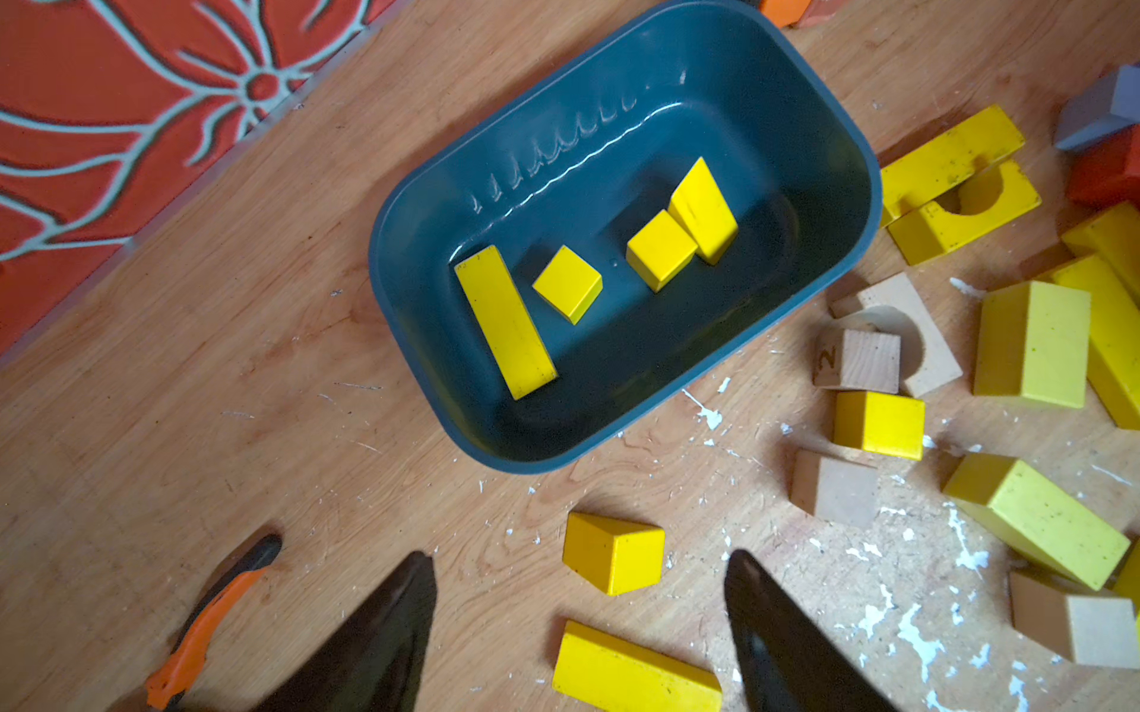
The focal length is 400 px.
* **distance from the blue tray at pixel (694,82) to the yellow bar at pixel (520,354):** 8 inches.
* **est. length of the yellow bar at pixel (520,354):** 3 inches.
